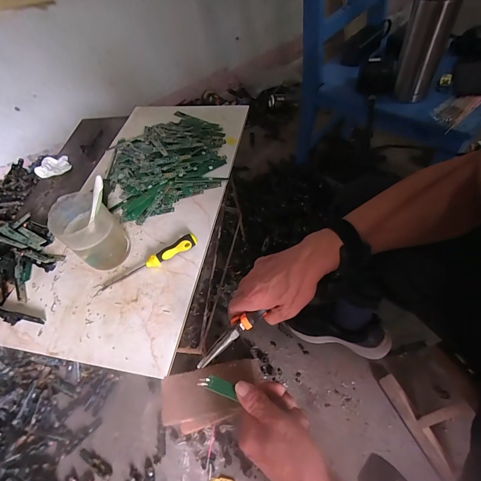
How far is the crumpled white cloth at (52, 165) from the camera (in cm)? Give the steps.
Opposite edges: (34, 171), (69, 162)
Physical size ≈ 8.2 cm
Size in pixels = sqrt((69 - 34)^2 + (171 - 162)^2) = 36 px
Focal length ≈ 290 px
Depth = focal length * physical size / size in pixels = 290 * 8.2 / 36 = 66.1 cm
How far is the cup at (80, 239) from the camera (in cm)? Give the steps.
Opposite edges: (57, 199), (123, 262)
Physical size ≈ 14.1 cm
Size in pixels = sqrt((123 - 57)^2 + (262 - 199)^2) = 91 px
Depth = focal length * physical size / size in pixels = 290 * 14.1 / 91 = 44.9 cm
